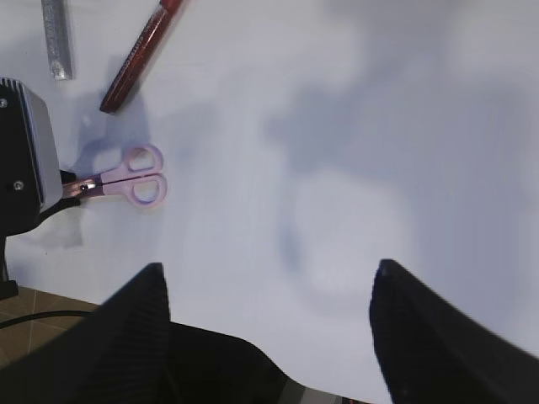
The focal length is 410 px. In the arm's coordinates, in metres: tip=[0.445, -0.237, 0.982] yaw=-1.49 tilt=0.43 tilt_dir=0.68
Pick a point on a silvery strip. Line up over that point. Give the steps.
Silvery strip: pixel (55, 37)
Where the gripper would land: (327, 201)
Error right in the image ≈ -0.230 m
Error up in the image ≈ 0.134 m
Image right, in the arm's axes = (cos(yaw), sin(yaw)) = (cos(-1.49), sin(-1.49)) = (0.081, -0.997)
Image up, in the arm's axes = (-sin(yaw), cos(yaw)) = (0.997, 0.081)
Move = error right × image right + error up × image up = -0.230 × (0.081, -0.997) + 0.134 × (0.997, 0.081) = (0.115, 0.240) m
Target = tip + move = (0.445, -0.237) + (0.115, 0.240) = (0.560, 0.003) m
Length of the move = √(0.115² + 0.240²) = 0.266 m
Lined up before the move (within 0.02 m)? 0.266 ≥ 0.02, so no
